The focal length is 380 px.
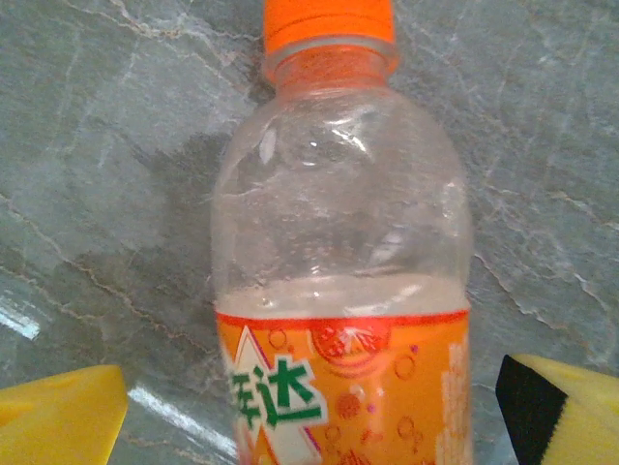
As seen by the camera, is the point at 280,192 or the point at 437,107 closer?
the point at 280,192

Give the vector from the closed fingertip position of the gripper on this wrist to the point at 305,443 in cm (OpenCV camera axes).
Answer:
(-0.1, 0.3, -2.5)

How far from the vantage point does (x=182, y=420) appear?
114 millimetres

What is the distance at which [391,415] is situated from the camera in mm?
68

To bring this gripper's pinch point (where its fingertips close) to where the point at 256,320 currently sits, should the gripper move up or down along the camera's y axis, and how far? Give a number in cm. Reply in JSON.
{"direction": "up", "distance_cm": 1.8}

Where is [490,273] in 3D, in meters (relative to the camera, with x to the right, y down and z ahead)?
(0.065, 0.014, 0.133)

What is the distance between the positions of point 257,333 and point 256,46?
0.253 ft

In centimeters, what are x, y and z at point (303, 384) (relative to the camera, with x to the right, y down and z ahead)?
(0.0, 2.7, 6.9)

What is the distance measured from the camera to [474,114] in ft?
0.401

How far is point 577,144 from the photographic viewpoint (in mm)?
134

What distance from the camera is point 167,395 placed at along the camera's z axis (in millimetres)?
112

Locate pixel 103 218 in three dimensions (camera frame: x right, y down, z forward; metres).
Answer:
(-0.054, -0.004, 0.101)

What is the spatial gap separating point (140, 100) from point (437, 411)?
100mm

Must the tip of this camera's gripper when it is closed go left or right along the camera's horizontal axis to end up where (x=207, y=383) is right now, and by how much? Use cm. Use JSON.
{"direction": "left", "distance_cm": 3.1}

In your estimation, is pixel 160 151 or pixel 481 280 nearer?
pixel 160 151

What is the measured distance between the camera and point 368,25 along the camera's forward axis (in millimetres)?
80

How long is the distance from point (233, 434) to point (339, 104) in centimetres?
10.2

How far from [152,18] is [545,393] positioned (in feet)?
0.409

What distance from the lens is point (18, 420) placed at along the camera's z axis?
0.066m

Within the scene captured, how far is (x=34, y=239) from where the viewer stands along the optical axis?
0.098m

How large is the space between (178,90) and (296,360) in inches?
2.99

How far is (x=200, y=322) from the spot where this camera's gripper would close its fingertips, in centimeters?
3.7

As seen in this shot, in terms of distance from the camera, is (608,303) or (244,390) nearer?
(244,390)

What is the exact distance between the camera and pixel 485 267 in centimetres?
13.2

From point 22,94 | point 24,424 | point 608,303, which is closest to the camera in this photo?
point 24,424

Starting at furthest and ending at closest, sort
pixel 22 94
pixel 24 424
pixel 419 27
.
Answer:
pixel 419 27
pixel 22 94
pixel 24 424
